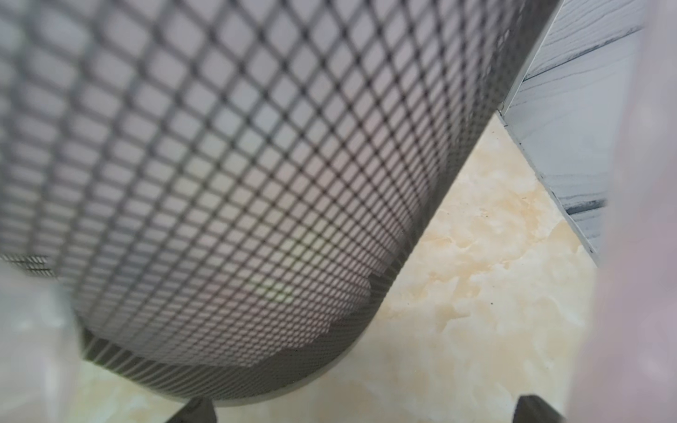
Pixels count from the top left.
> Which has the larger distance to the camera, the surface at column 497, row 408 or the surface at column 478, row 262? Format: JSON
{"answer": "surface at column 478, row 262"}
> Distance of the surface at column 430, row 245 from camera < 20 in? Format: JSON
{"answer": true}
> At what distance from the camera does the surface at column 574, row 202 appear? Report lengths in inches. Format: JSON
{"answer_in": 12.5}
> From the camera's point of view, is the surface at column 90, row 409 more than 11 in away? Format: JSON
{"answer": false}
> The surface at column 574, row 202 to the surface at column 497, row 408, how far? Report lengths in inches. Format: JSON
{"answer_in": 10.0}
> Estimate the distance that separates the surface at column 516, row 342 and the surface at column 90, row 409. Report lengths in inches. Format: JSON
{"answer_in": 8.9}
> What distance is the surface at column 516, row 342 from the camera at? Report lengths in inches. Format: JSON
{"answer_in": 7.4}
